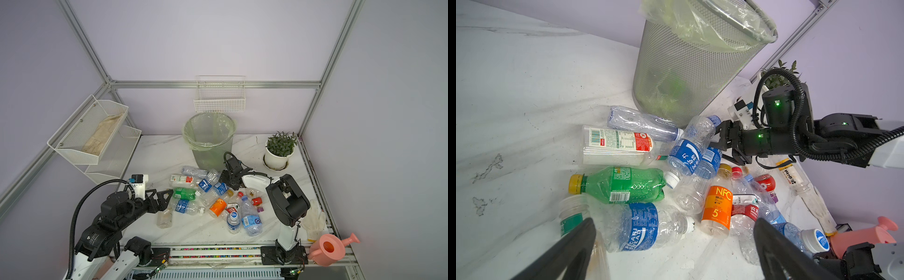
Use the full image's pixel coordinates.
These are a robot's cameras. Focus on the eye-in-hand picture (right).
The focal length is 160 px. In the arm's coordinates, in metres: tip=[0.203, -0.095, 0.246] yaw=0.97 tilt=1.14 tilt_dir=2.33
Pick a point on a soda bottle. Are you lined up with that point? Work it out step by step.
Soda bottle: pixel (623, 185)
Spot straight below the gripper: (620, 247)
Gap right in the picture ≈ -0.014 m
Gap up in the picture ≈ 0.080 m
Picture right, in the arm's axes = (cos(yaw), sin(yaw)) = (cos(0.97), sin(0.97)) = (0.565, 0.825)
Picture up, in the arm's axes = (-sin(yaw), cos(yaw)) = (-0.825, 0.565)
Move = gap right × picture right + gap up × picture up = -0.014 × (0.565, 0.825) + 0.080 × (-0.825, 0.565) = (-0.074, 0.034) m
Goal = tip + move = (0.203, -0.095) + (-0.074, 0.034) = (0.129, -0.061) m
Length of the move = √((-0.074)² + 0.034²) = 0.081 m
Lined up (within 0.02 m)? 0.081 ≥ 0.02, so no
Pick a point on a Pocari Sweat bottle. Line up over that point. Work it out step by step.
Pocari Sweat bottle: pixel (640, 227)
Spot straight below the gripper: (620, 247)
Gap right in the picture ≈ 0.022 m
Gap up in the picture ≈ 0.024 m
Picture right, in the arm's axes = (cos(yaw), sin(yaw)) = (cos(0.97), sin(0.97)) = (0.565, 0.825)
Picture up, in the arm's axes = (-sin(yaw), cos(yaw)) = (-0.825, 0.565)
Move = gap right × picture right + gap up × picture up = 0.022 × (0.565, 0.825) + 0.024 × (-0.825, 0.565) = (-0.007, 0.032) m
Goal = tip + move = (0.203, -0.095) + (-0.007, 0.032) = (0.196, -0.063) m
Length of the move = √((-0.007)² + 0.032²) = 0.033 m
Lined up to begin with (within 0.02 m)? 0.033 ≥ 0.02, so no
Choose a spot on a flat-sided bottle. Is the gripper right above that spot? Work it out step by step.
Flat-sided bottle: pixel (614, 145)
Spot straight below the gripper: (620, 247)
Gap right in the picture ≈ -0.043 m
Gap up in the picture ≈ 0.143 m
Picture right, in the arm's axes = (cos(yaw), sin(yaw)) = (cos(0.97), sin(0.97)) = (0.565, 0.825)
Picture up, in the arm's axes = (-sin(yaw), cos(yaw)) = (-0.825, 0.565)
Move = gap right × picture right + gap up × picture up = -0.043 × (0.565, 0.825) + 0.143 × (-0.825, 0.565) = (-0.142, 0.045) m
Goal = tip + move = (0.203, -0.095) + (-0.142, 0.045) = (0.061, -0.050) m
Length of the move = √((-0.142)² + 0.045²) = 0.149 m
Lined up (within 0.02 m)? 0.149 ≥ 0.02, so no
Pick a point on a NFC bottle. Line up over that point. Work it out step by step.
NFC bottle: pixel (716, 208)
Spot straight below the gripper: (620, 247)
Gap right in the picture ≈ 0.170 m
Gap up in the picture ≈ 0.062 m
Picture right, in the arm's axes = (cos(yaw), sin(yaw)) = (cos(0.97), sin(0.97)) = (0.565, 0.825)
Picture up, in the arm's axes = (-sin(yaw), cos(yaw)) = (-0.825, 0.565)
Move = gap right × picture right + gap up × picture up = 0.170 × (0.565, 0.825) + 0.062 × (-0.825, 0.565) = (0.045, 0.175) m
Goal = tip + move = (0.203, -0.095) + (0.045, 0.175) = (0.248, 0.080) m
Length of the move = √(0.045² + 0.175²) = 0.181 m
Lined up to begin with (within 0.02 m)? 0.181 ≥ 0.02, so no
